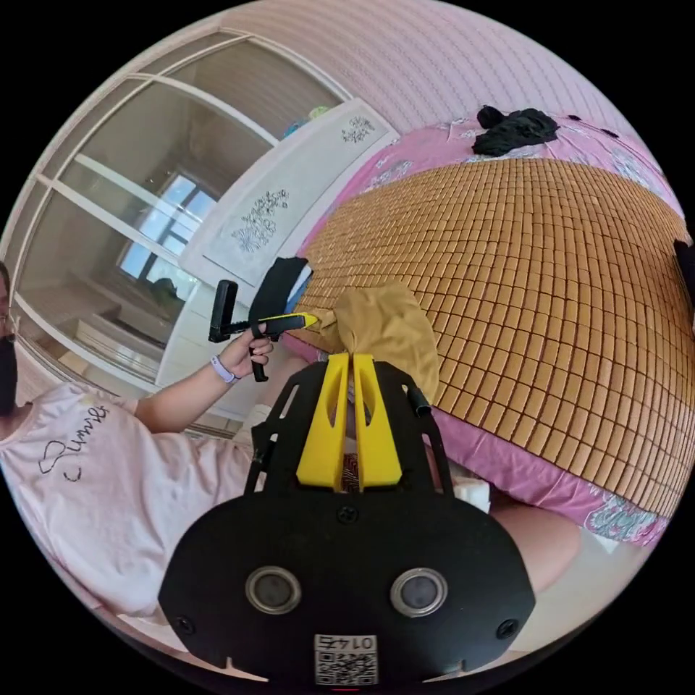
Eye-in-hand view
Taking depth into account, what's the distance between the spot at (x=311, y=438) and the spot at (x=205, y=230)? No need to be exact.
approx. 125 centimetres

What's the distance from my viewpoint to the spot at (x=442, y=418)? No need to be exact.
approx. 29 centimetres

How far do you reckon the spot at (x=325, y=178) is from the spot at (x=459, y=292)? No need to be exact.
approx. 127 centimetres

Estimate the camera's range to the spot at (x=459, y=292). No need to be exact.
approx. 34 centimetres

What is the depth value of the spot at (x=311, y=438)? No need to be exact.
approx. 7 centimetres

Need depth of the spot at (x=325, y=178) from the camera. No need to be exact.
approx. 101 centimetres

